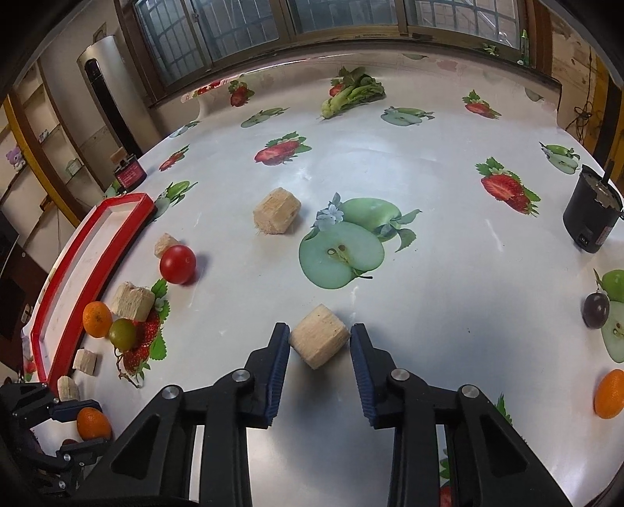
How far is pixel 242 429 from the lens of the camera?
0.061 meters

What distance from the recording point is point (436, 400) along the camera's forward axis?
69 millimetres

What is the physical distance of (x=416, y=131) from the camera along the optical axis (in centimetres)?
25.6

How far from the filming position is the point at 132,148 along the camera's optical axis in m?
1.293

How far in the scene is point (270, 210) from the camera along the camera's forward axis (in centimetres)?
17.1

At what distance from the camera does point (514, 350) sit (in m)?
0.103

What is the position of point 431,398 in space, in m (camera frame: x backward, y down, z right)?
(-0.065, 0.043, 0.038)

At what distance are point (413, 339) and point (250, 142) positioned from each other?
336 millimetres

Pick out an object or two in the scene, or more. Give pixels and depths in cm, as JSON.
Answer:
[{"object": "pale block", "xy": [320, 340], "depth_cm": 11.4}]

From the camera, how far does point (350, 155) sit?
23.9 cm

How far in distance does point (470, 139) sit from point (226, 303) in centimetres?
33.5

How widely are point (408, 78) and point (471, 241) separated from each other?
39.0 centimetres

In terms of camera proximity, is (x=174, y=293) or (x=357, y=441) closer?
(x=357, y=441)

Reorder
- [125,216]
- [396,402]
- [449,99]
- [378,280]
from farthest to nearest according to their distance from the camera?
[449,99] → [125,216] → [378,280] → [396,402]

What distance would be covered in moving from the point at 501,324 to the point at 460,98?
17.18 inches

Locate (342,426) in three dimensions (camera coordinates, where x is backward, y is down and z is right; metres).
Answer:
(-0.105, 0.082, 0.013)

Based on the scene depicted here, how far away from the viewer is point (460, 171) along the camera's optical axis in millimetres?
199

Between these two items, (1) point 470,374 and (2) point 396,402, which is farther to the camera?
(1) point 470,374
